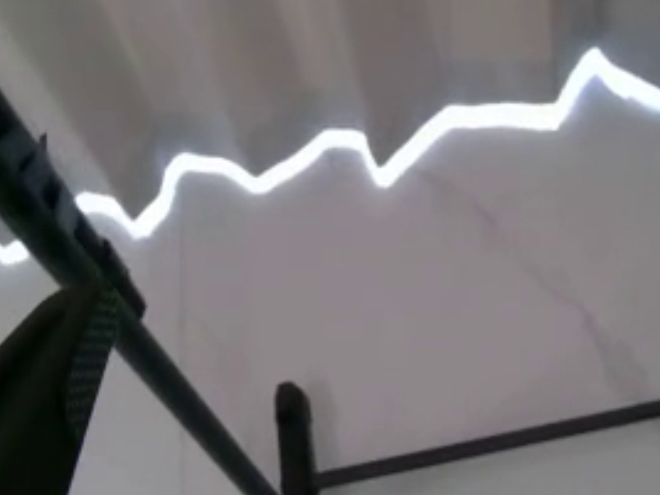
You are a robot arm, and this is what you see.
Prompt: depth from camera for pixel (286,385)
Answer in a sentence.
Response: Seen from the camera, pixel (286,385) lies at a depth of 0.954 m.

Prompt: How much more distant than pixel (582,493) is pixel (400,20)? Answer in a sentence.
Response: The difference in camera distance, pixel (400,20) minus pixel (582,493), is 0.211 m.

Prompt: Estimate depth: pixel (240,272). Answer in a sentence.
Response: Measured from the camera, pixel (240,272) is 1.100 m away.

Prompt: Let me know the depth of pixel (279,365). Answer in a sentence.
Response: Measured from the camera, pixel (279,365) is 1.000 m away.

Prompt: Using depth, how far is pixel (279,365) from pixel (259,281)? Answer in a sentence.
Response: A string stretched from pixel (279,365) to pixel (259,281) would measure 0.134 m.

Prompt: Give the depth of pixel (392,198) relative to the camera. Answer in a sentence.
Response: From the lens, pixel (392,198) is about 1.123 m away.

Prompt: Find the real distance, not the image one, between pixel (286,385) and pixel (240,272). Answer in a sentence.
Response: The direct distance between pixel (286,385) and pixel (240,272) works out to 0.209 m.

Prompt: Depth reading at pixel (259,281)? Answer in a sentence.
Response: Pixel (259,281) sits 1.083 m from the camera.

